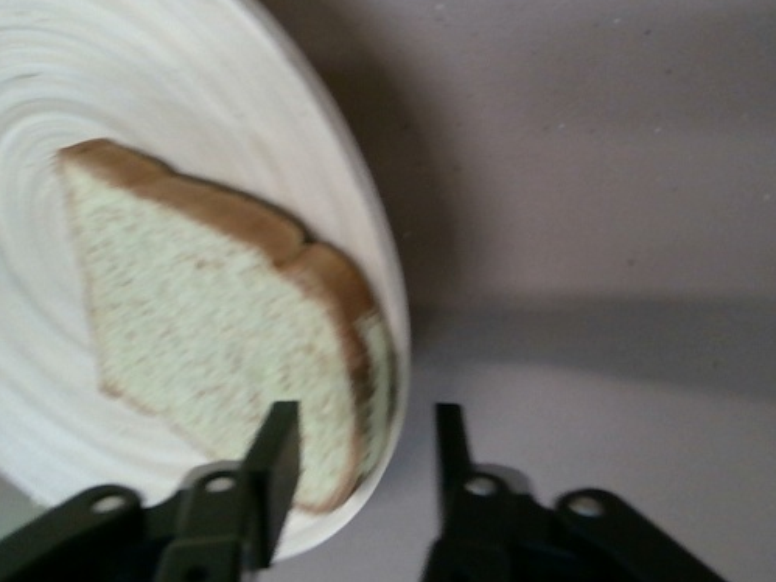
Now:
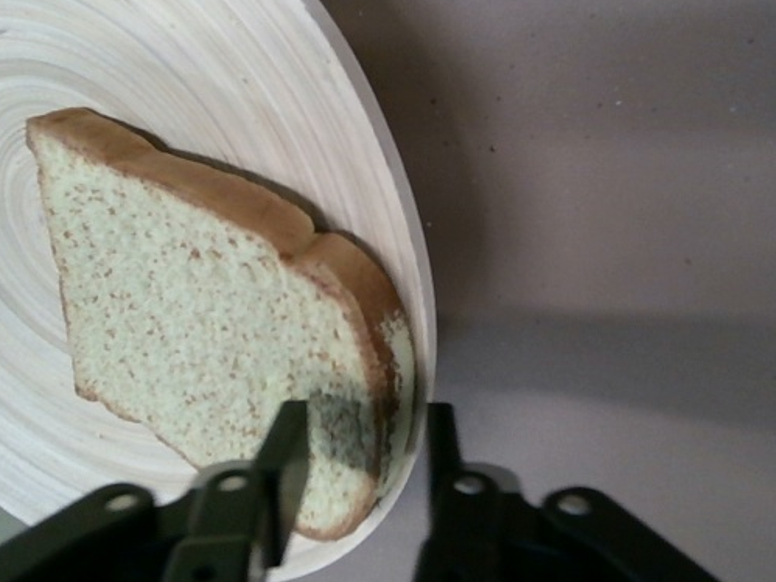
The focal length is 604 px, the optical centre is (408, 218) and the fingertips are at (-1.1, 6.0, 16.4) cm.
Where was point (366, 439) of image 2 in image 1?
[349, 419]
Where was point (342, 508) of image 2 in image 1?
[331, 483]
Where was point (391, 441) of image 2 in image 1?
[370, 420]
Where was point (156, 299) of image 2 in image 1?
[168, 305]
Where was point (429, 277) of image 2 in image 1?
[401, 279]
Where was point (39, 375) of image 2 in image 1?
[70, 376]
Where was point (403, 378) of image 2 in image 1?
[380, 365]
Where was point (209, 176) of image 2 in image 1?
[212, 197]
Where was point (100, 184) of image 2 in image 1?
[119, 205]
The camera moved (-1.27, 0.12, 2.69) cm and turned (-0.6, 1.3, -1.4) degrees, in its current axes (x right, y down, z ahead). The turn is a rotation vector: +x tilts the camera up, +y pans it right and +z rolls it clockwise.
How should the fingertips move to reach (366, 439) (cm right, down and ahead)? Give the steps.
Match in image 1: (349, 419)
Lens distortion: small
Without the rotation = (349, 419) rotated by (0.6, -1.3, 1.4) degrees = (331, 411)
Shift in x = 331 - 366 = -35 px
Pixels from centre = 331 - 408 = -77 px
Depth = (focal length · move right - pixels from centre · move ahead) / shift = (604 · (-1.27) - (-77) · 2.69) / (-35) = (-767.08 - (-207.13)) / (-35) = -559.95 / (-35) = 16.0 cm
Right of the camera = (x - centre x) · depth / focal length = (366 - 408) · 16.0 / 604 = -1.1 cm
Down from the camera = (y - centre y) · depth / focal length = (439 - 218) · 16.0 / 604 = 5.9 cm
Offset = (right, down, depth) - fingertips = (-1.1, 5.9, 16.0) - (-1.1, 6.0, 16.4) = (0.0, -0.1, -0.4) cm
Between the fingers? yes
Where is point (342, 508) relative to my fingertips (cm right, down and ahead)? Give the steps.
Match in image 1: (331, 483)
Lens distortion: small
Without the rotation = (331, 483) rotated by (0.6, -1.3, 1.4) degrees = (311, 474)
Shift in y = 474 - 508 = -34 px
Pixels from centre = 474 - 218 = 256 px
Depth = (focal length · move down - pixels from centre · move ahead) / shift = (604 · 0.12 - 256 · 2.69) / (-34) = (72.48 - 688.64) / (-34) = -616.16 / (-34) = 18.1 cm
Right of the camera = (x - centre x) · depth / focal length = (342 - 408) · 18.1 / 604 = -2.0 cm
Down from the camera = (y - centre y) · depth / focal length = (508 - 218) · 18.1 / 604 = 8.7 cm
Offset = (right, down, depth) - fingertips = (-2.0, 8.7, 18.1) - (-1.1, 6.0, 16.4) = (-0.9, 2.7, 1.7) cm
Between the fingers? no
